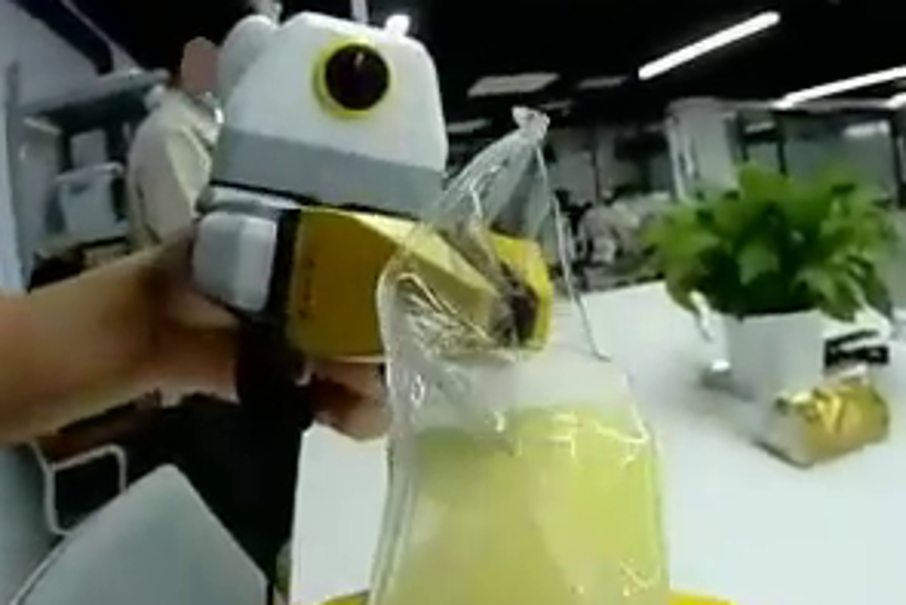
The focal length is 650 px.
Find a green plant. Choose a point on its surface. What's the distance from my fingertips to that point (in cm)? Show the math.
Where the fingertips would meet: at (582, 570), depth ≈ 12.8 cm
Green plant: at (778, 244), depth ≈ 77.3 cm
Forward = object depth - fingertip depth = 77.3 - 12.8 = 64.5 cm
Right of the fingertips ≈ 30.3 cm
Down from the fingertips ≈ -13.3 cm
Straight-line distance = sqrt(forward^2 + right^2 + down^2) = sqrt(64.5^2 + 30.3^2 + (-13.3)^2) = 72.5 cm
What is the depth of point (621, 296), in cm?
201.1
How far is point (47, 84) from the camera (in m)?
2.338
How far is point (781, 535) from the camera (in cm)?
51.8
